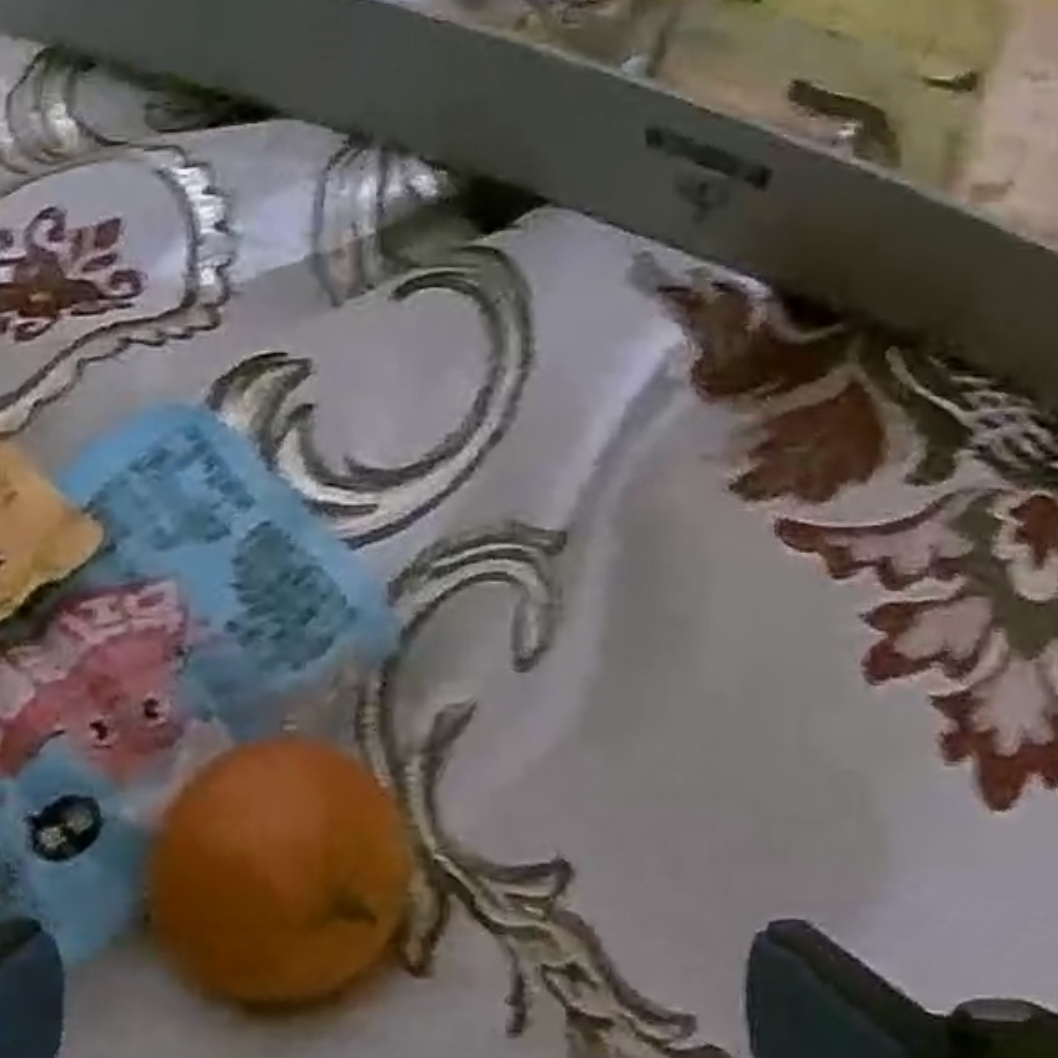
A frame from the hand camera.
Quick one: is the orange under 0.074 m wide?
yes
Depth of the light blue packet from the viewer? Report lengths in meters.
Depth: 0.195 m.
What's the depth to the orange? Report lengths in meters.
I'd say 0.177 m.
